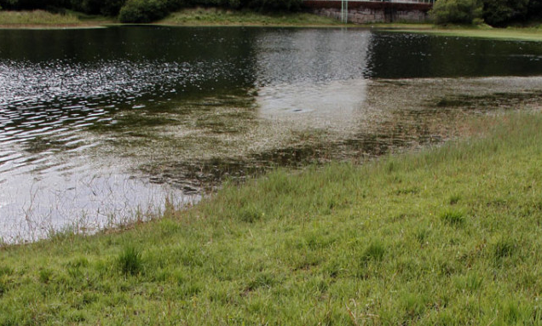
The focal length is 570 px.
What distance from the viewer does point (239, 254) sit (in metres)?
6.73

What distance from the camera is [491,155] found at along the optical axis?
11.9m

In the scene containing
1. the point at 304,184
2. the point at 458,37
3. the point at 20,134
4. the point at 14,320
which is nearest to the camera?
the point at 14,320

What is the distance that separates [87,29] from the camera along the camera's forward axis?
69.7 metres

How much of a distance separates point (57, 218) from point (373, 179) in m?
5.77

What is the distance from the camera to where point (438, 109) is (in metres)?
21.4

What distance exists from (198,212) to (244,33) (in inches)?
2348

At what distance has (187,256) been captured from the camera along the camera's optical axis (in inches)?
264

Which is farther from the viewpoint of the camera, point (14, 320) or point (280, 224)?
point (280, 224)

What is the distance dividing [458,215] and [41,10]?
8134 centimetres

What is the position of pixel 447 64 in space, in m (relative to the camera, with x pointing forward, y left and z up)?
(37.93, -11.86, 6.64)

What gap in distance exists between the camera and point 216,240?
24.4 feet

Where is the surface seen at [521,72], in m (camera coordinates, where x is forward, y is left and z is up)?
(33.66, -14.91, 5.38)

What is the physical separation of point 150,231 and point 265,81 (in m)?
21.6

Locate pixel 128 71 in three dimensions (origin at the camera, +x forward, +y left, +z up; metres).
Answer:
(31.87, 8.08, 5.21)

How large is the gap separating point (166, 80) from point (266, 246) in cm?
2308

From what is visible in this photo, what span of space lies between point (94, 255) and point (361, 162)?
7612mm

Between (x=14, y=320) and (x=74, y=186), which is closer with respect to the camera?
(x=14, y=320)

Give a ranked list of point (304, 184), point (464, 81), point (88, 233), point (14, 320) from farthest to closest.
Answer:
point (464, 81)
point (304, 184)
point (88, 233)
point (14, 320)

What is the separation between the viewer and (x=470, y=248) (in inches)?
252

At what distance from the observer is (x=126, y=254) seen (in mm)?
6384

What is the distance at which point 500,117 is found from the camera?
59.6 feet

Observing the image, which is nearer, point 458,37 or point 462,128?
point 462,128
